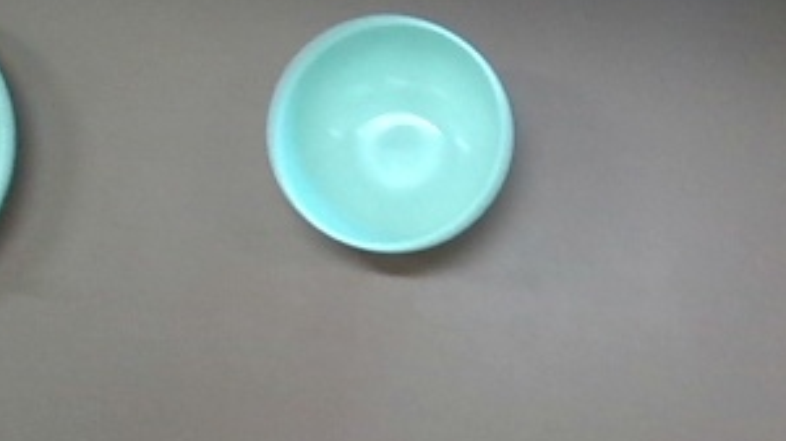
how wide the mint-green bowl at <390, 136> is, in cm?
14.1
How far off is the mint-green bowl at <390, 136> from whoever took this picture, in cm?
61.2
